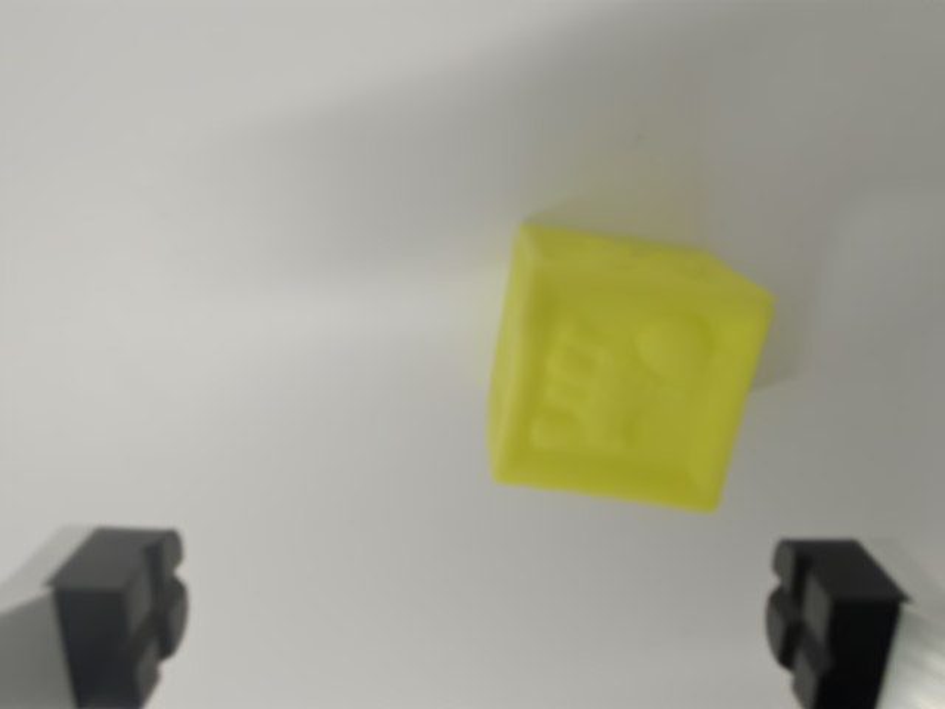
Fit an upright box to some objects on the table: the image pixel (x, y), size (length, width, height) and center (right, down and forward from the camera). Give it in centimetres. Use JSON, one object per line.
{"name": "yellow cube block", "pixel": [622, 368], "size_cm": [5.3, 5.3, 5.5], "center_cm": [3.3, -0.1, 18.8]}

